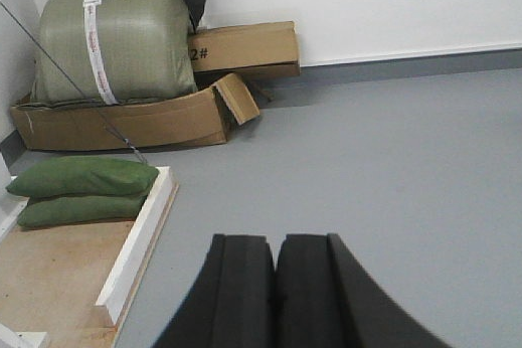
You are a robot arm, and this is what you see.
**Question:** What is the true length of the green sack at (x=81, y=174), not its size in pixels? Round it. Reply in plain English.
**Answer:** Based on the photo, the length of the green sack at (x=81, y=174) is estimated at 0.5 m.

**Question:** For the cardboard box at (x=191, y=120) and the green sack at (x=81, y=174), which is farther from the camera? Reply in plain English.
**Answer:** Looking at the cardboard box at (x=191, y=120) and the green sack at (x=81, y=174), the one further back is the cardboard box.

